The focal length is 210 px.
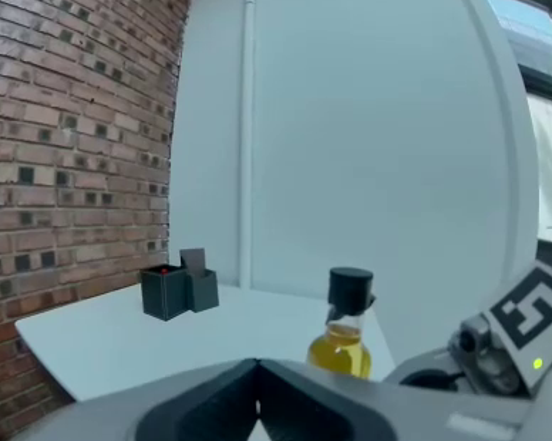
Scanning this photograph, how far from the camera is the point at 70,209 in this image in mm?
465

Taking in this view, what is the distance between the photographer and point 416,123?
59.0 centimetres

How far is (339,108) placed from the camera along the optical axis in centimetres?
66.6

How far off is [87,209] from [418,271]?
1031 mm

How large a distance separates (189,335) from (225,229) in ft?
1.438

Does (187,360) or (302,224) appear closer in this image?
(187,360)

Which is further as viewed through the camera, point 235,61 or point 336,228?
point 235,61

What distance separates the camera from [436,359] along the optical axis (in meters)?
0.143

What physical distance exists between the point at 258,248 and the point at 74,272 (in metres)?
0.606

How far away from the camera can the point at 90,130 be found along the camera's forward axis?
514 millimetres

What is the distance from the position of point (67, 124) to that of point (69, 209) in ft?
0.843

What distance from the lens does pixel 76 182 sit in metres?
0.482

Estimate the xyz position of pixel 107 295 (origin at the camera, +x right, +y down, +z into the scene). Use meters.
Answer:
(-0.503, 0.212, 0.496)

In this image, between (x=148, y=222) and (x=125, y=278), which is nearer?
(x=125, y=278)

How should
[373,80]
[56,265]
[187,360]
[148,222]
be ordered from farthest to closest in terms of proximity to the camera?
[148,222]
[373,80]
[56,265]
[187,360]

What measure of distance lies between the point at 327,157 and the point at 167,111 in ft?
2.265

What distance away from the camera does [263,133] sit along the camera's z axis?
28.94 inches

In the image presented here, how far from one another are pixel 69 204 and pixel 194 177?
458 millimetres

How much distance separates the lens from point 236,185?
0.754m

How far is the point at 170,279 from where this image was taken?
43.1 cm

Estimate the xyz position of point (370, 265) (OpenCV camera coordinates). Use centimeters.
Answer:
(29.1, 13.0, 62.7)

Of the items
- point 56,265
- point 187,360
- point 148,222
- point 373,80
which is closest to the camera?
point 187,360

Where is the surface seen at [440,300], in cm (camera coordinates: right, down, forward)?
(51.2, 22.6, 55.5)
